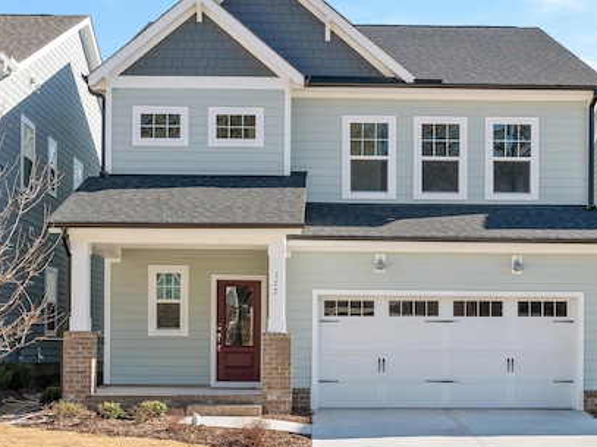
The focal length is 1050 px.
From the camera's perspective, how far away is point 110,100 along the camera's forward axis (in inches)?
825

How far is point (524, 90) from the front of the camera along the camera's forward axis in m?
21.2

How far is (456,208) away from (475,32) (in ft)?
18.3

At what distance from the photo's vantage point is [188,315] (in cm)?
2157

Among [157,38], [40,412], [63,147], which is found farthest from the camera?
[63,147]

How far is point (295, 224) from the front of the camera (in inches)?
717

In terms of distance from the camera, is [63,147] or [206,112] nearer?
[206,112]

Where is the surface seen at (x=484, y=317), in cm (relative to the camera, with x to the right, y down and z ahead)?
(360, 182, 2013)

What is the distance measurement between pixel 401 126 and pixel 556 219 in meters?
3.67

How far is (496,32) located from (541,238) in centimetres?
704

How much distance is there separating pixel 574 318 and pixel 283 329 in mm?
5771

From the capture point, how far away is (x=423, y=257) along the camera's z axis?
1985 cm

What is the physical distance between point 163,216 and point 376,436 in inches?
214

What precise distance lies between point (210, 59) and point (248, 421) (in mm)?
7546

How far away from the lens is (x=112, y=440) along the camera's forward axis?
49.9 feet

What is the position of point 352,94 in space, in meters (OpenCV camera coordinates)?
(1.11, -2.64, 21.34)

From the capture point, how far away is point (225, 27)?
20702 mm

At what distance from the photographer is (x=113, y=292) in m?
21.5

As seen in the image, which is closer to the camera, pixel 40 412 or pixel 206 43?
pixel 40 412

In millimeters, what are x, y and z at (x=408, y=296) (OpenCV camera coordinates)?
(2103, 1402, 19945)

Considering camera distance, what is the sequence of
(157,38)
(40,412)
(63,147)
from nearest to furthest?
1. (40,412)
2. (157,38)
3. (63,147)

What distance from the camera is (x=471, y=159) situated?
2140 cm
